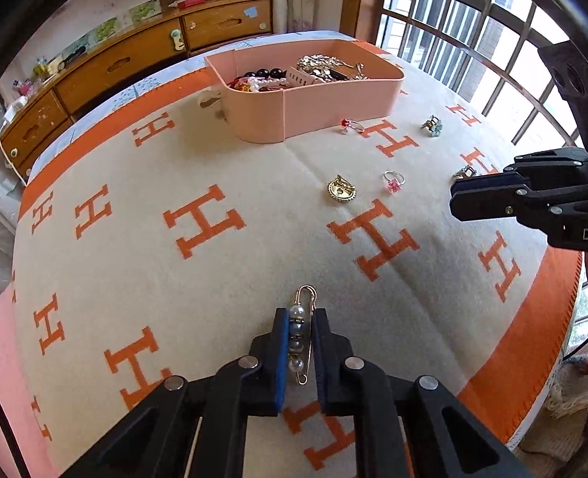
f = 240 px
depth reading for the blanket near 218,288:
133 mm
camera depth of the pearl pin near 300,335:
116 mm
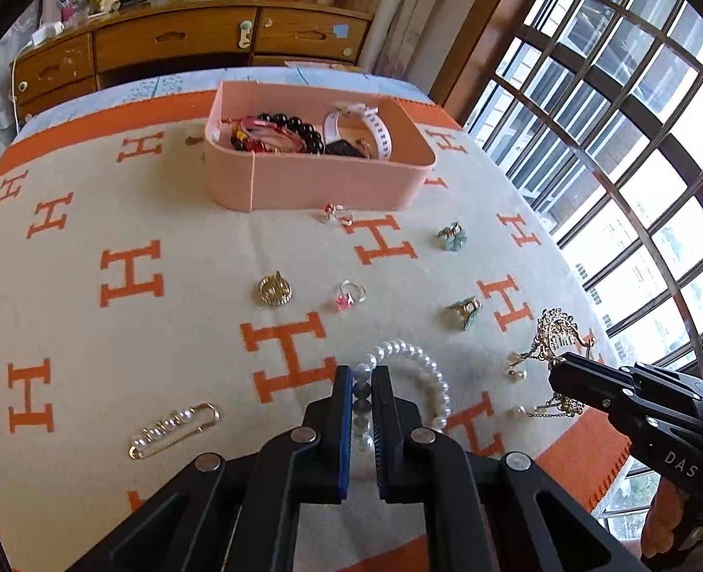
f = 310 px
depth reading for point 190,293:
161 mm
camera depth of point 196,140:
234 mm
